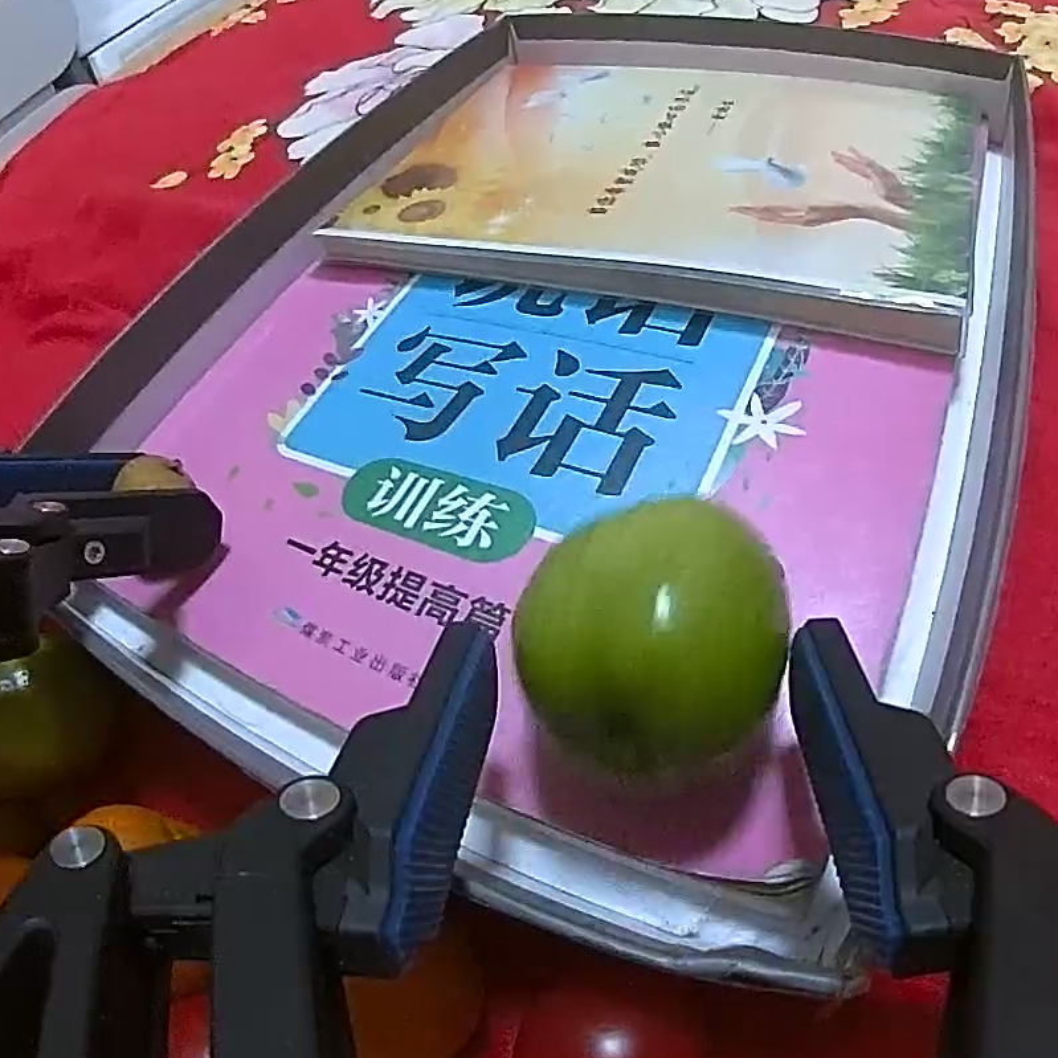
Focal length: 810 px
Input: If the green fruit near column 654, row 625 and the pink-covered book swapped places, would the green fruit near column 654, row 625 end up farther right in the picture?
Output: no
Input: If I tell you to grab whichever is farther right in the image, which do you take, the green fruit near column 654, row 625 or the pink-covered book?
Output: the green fruit
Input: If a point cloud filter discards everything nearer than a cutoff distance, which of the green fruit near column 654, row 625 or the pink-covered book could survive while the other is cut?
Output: the pink-covered book
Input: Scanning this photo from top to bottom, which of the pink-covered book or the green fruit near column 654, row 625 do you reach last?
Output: the green fruit
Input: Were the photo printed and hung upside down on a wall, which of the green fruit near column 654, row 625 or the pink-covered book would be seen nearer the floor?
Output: the pink-covered book
